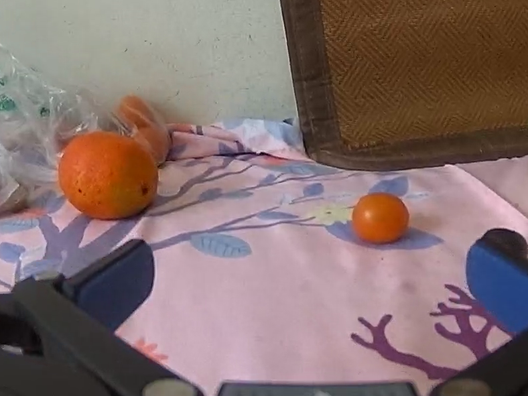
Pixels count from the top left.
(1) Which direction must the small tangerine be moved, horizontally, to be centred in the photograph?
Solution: Left
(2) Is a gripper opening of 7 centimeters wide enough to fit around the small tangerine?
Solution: Yes
